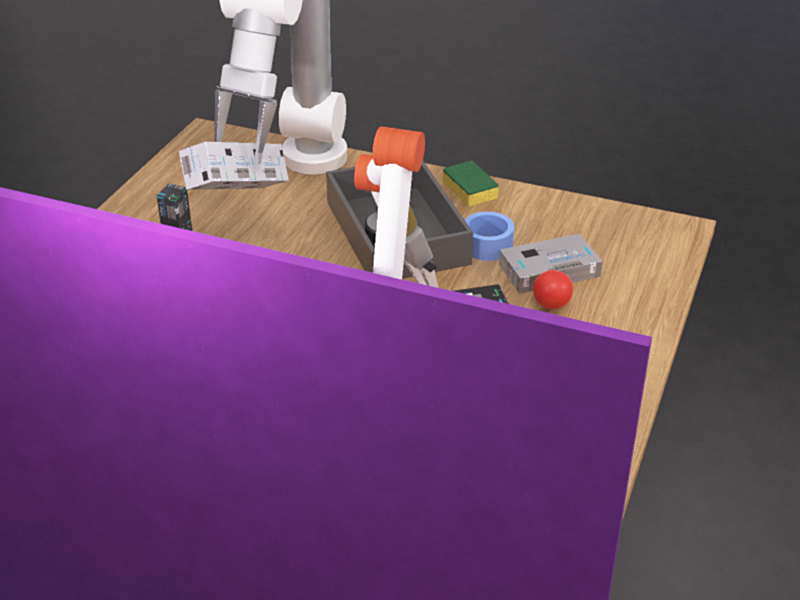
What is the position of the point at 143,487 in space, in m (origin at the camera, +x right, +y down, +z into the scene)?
(-0.429, 0.314, 1.986)

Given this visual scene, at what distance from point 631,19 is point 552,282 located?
3.165 meters

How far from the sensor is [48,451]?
2.028 metres

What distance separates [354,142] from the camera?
416.4 centimetres

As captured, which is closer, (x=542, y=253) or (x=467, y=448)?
(x=467, y=448)

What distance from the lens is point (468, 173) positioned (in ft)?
8.106

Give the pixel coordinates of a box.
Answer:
(232,166)

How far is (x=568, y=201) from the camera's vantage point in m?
2.447

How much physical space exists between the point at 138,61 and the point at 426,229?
2.674 meters

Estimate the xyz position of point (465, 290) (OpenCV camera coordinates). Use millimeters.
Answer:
(119, -17, 2156)

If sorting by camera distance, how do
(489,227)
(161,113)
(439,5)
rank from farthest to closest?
1. (439,5)
2. (161,113)
3. (489,227)

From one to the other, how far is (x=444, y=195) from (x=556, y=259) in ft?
0.868

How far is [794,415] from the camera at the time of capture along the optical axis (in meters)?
3.047

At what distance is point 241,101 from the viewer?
4.406 meters

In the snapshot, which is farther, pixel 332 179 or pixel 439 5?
pixel 439 5

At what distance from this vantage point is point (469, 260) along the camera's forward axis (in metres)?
2.261

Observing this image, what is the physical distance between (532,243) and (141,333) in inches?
32.42

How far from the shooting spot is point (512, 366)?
5.029 feet
